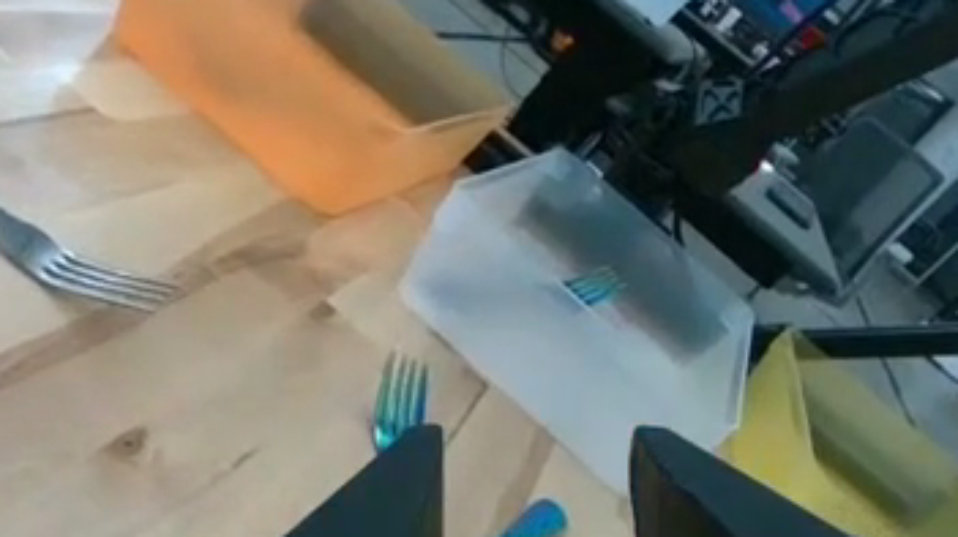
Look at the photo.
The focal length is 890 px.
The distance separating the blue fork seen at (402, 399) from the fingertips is 11.3 in.
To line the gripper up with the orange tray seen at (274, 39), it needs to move 4.3 in to the left.
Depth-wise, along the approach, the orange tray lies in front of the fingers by 14.9 in.
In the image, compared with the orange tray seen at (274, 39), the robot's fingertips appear lower.
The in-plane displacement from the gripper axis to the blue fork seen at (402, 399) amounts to 1.5 in to the left and 4.6 in down.
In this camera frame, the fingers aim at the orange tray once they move up.
